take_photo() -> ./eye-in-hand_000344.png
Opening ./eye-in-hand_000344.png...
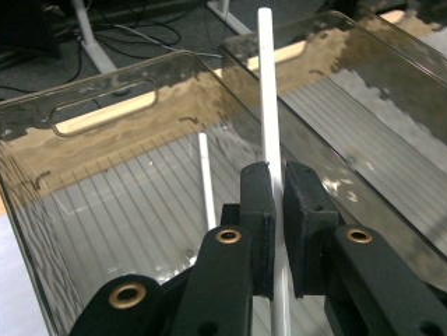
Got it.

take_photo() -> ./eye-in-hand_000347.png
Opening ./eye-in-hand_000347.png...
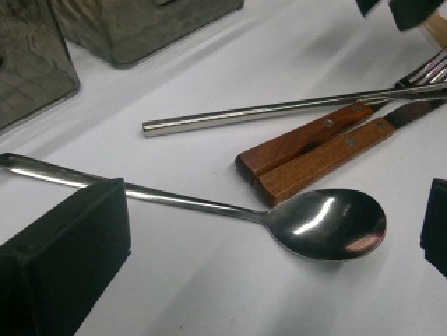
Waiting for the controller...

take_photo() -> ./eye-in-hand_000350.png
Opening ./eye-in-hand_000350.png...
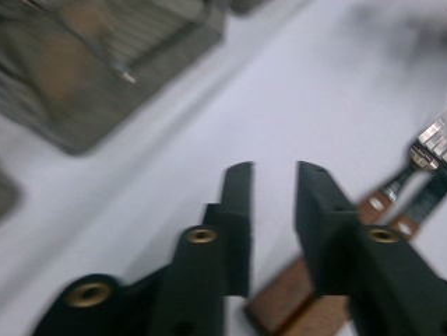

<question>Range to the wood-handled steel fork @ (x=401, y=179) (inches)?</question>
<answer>6.8 inches</answer>
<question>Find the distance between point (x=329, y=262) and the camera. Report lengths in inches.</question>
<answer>3.0 inches</answer>
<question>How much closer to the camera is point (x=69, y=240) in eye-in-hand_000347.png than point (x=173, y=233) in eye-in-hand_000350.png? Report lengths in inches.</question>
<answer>3.2 inches</answer>
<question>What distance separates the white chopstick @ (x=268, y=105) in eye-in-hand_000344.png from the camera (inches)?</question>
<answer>4.9 inches</answer>
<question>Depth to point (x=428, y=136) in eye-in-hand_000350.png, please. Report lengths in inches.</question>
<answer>7.8 inches</answer>
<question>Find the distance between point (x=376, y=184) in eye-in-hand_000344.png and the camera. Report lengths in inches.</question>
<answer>10.8 inches</answer>
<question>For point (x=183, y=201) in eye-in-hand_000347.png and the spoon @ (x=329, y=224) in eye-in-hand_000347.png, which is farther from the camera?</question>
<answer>point (x=183, y=201) in eye-in-hand_000347.png</answer>
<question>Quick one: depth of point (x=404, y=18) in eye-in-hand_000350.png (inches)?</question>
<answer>11.6 inches</answer>
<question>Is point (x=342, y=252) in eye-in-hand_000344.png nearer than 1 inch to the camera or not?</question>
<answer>no</answer>
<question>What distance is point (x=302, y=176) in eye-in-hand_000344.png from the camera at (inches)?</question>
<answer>3.7 inches</answer>
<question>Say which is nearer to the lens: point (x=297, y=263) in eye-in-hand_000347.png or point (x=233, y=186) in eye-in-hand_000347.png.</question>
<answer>point (x=297, y=263) in eye-in-hand_000347.png</answer>
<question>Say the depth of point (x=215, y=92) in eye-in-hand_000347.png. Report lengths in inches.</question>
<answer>8.0 inches</answer>
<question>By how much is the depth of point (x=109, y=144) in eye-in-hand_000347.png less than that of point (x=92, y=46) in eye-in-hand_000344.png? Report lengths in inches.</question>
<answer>49.2 inches</answer>
